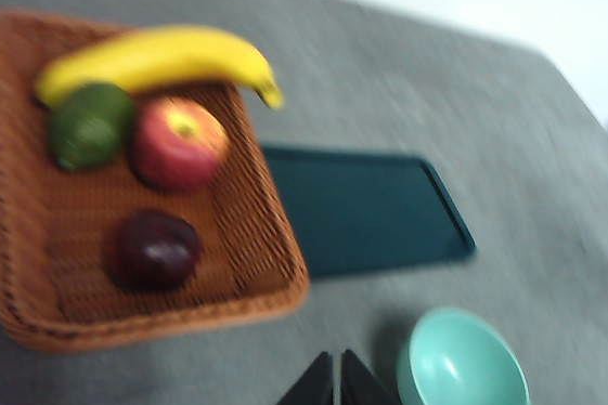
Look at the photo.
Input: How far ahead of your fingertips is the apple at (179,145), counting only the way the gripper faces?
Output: 26.9 centimeters along the approach axis.
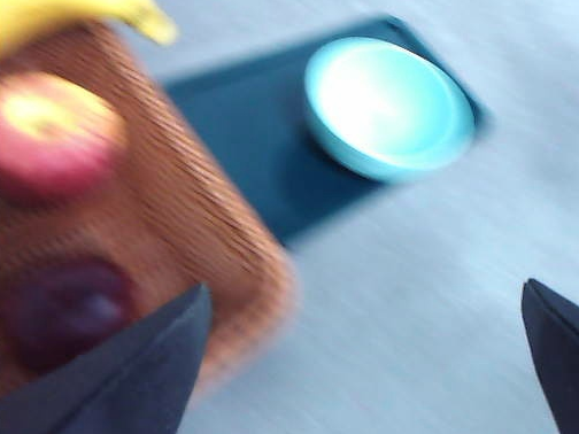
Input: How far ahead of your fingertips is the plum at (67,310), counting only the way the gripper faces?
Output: 9.5 centimeters along the approach axis.
